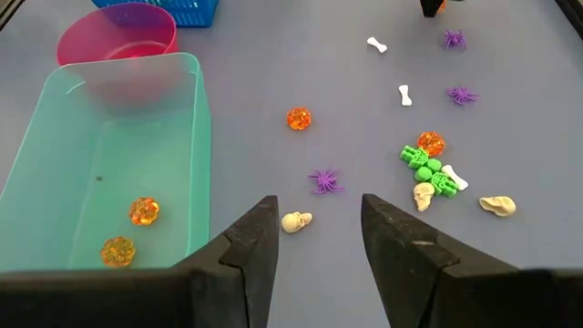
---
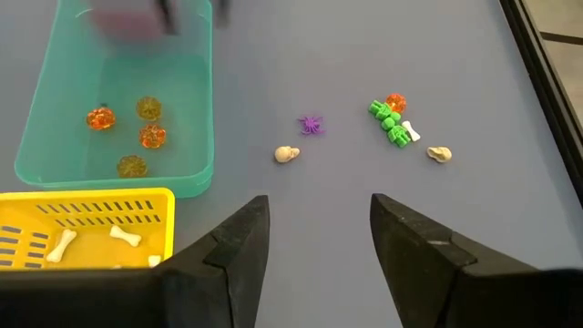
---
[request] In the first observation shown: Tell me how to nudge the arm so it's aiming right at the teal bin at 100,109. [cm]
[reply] Left 19.9 cm, up 0.3 cm.
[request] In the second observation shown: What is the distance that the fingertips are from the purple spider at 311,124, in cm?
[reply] About 21.0 cm.
